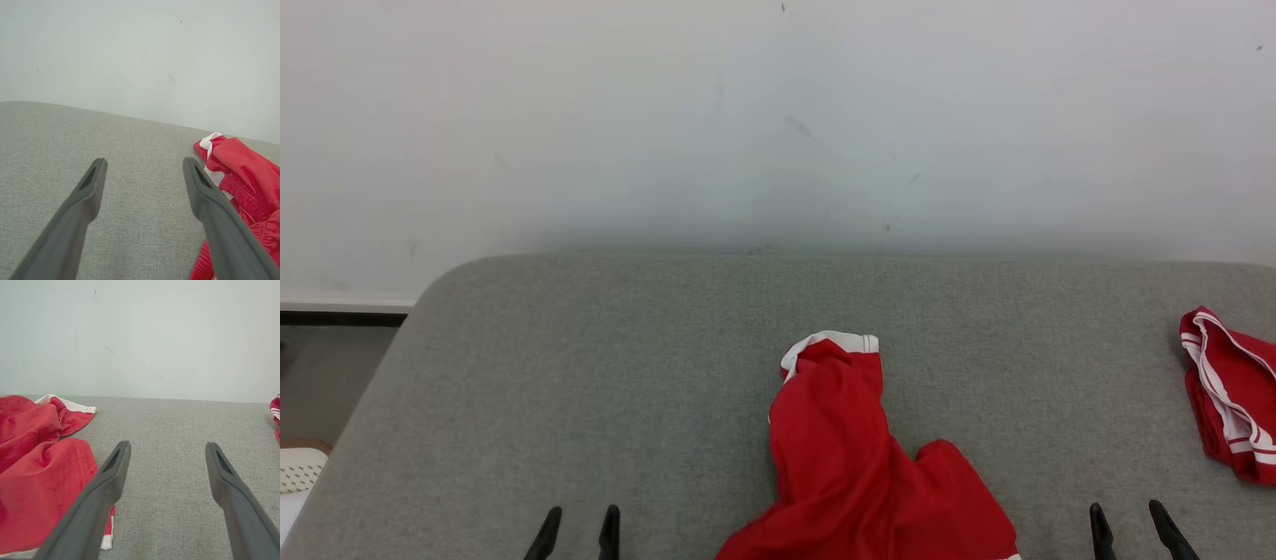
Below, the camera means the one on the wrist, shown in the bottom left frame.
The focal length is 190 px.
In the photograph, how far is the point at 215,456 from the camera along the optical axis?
0.09 m

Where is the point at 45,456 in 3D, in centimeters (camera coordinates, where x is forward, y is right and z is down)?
(21.1, -9.5, 3.7)

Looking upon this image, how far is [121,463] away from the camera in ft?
0.32

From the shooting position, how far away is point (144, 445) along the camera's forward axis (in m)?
0.27

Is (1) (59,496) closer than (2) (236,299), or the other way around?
(1) (59,496)

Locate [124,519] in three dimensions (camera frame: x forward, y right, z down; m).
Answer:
(0.186, -0.015, 0.095)

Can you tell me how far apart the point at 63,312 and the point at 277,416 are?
2.029 ft

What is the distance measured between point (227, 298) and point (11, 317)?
0.64m

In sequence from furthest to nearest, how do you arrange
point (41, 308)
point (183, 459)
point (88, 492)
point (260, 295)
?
point (41, 308)
point (260, 295)
point (183, 459)
point (88, 492)

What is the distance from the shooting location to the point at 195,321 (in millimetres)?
498

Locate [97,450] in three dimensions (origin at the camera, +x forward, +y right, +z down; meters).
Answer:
(0.267, -0.056, 0.041)

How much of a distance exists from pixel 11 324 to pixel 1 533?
0.68 metres

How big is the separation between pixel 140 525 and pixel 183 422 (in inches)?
7.14

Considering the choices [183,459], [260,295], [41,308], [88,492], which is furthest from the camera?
[41,308]

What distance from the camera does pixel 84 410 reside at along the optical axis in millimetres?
348

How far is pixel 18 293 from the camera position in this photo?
0.60 m

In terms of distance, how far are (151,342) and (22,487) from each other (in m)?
0.49

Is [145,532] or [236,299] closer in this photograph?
[145,532]

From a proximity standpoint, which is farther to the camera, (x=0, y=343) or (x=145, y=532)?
(x=0, y=343)

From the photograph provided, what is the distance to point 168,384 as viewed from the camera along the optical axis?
0.60 m

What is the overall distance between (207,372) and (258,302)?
0.704ft

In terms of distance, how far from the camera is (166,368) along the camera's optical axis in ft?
1.91

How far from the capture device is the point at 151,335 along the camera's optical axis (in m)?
0.55
